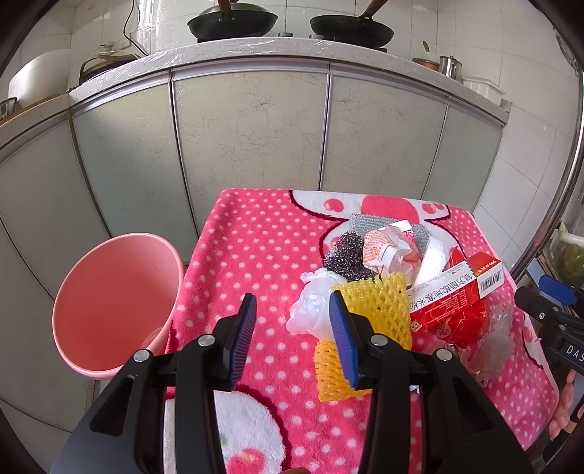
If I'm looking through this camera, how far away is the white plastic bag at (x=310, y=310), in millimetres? Its depth is about 160 millimetres.
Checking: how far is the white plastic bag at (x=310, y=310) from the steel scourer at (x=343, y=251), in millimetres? Somewhere around 88 millimetres.
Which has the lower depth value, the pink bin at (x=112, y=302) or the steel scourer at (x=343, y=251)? The steel scourer is closer.
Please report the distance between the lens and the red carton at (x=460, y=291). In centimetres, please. The red carton at (x=460, y=291) sits about 14.5 centimetres away.
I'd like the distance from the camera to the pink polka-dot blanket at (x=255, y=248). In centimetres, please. The camera is 26.9 centimetres from the pink polka-dot blanket at (x=255, y=248).
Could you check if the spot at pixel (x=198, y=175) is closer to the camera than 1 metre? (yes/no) yes
